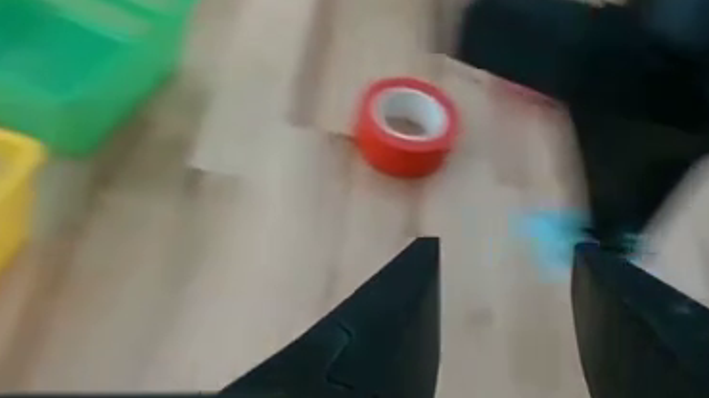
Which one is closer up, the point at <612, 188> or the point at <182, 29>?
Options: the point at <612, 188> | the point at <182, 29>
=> the point at <612, 188>
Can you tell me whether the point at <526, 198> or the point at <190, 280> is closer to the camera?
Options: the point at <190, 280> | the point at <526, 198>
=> the point at <190, 280>
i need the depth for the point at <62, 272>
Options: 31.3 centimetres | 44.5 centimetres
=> 31.3 centimetres
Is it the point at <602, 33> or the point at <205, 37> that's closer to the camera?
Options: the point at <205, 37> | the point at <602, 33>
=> the point at <602, 33>
